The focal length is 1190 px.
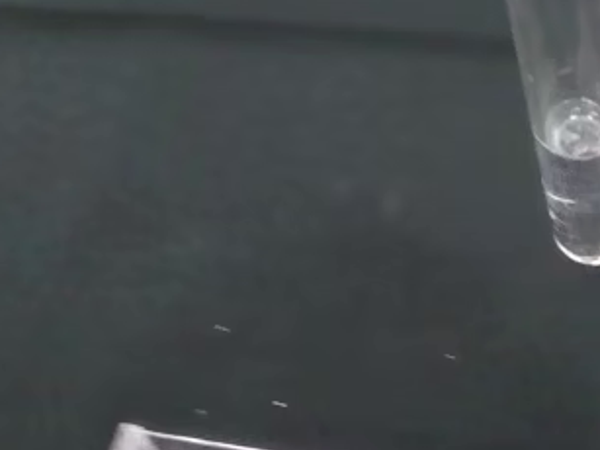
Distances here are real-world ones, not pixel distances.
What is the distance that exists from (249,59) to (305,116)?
0.045 metres

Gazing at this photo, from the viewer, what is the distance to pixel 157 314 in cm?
45.9

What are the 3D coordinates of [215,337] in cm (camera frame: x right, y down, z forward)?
(-3.1, 4.2, 44.8)

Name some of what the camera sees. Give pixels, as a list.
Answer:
- clear glass test tube (575,106)

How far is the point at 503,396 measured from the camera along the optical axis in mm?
415

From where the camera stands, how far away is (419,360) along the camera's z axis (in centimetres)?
42.8

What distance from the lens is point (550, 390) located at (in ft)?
1.355

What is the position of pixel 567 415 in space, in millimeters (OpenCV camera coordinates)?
(90, 64, 406)

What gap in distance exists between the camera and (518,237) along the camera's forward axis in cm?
45.0

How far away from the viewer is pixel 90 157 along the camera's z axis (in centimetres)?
51.0

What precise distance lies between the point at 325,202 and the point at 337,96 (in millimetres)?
55

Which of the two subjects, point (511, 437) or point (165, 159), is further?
point (165, 159)

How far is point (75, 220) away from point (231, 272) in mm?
74

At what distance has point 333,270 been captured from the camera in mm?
456

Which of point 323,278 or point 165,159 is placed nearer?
point 323,278

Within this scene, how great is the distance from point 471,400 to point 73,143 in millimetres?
210

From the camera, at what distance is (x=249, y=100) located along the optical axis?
514mm

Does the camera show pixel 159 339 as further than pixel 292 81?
No
